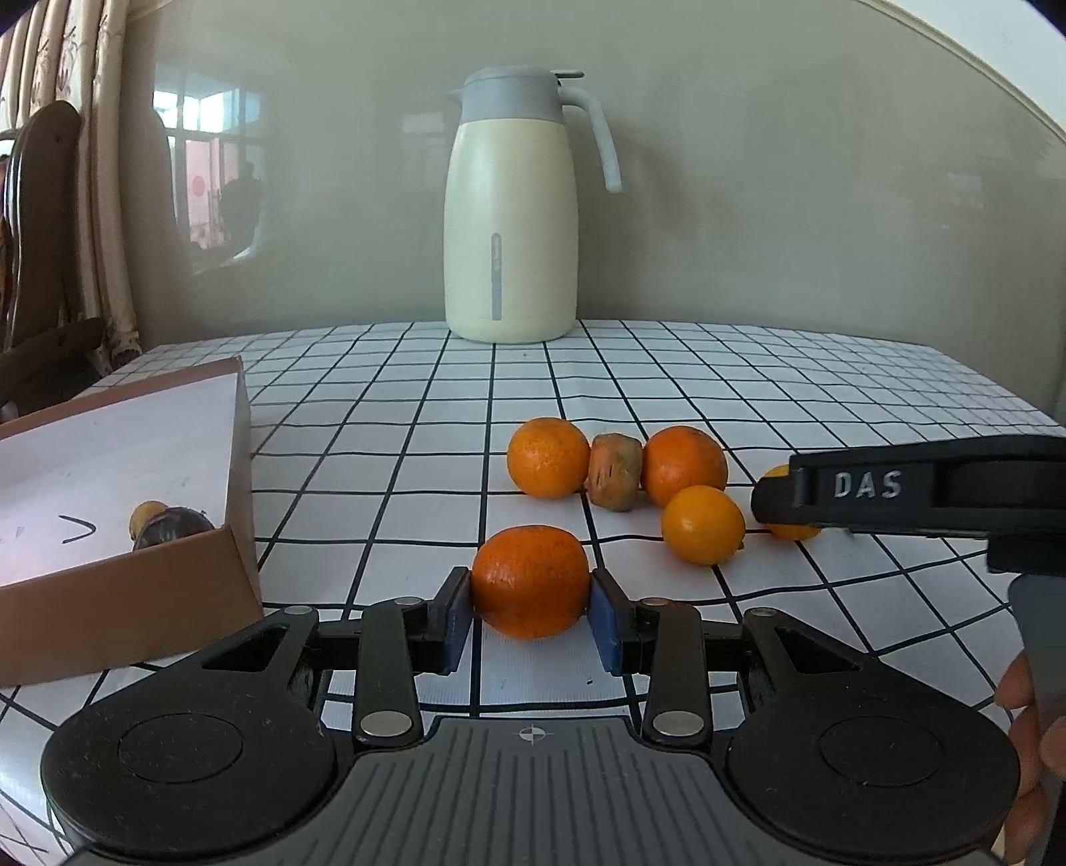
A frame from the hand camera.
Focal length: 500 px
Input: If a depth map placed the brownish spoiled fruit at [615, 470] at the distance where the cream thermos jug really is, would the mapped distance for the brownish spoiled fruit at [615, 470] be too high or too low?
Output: too high
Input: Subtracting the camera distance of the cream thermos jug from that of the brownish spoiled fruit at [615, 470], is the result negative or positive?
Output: negative
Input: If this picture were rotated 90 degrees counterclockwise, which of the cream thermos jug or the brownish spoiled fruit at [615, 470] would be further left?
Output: the cream thermos jug
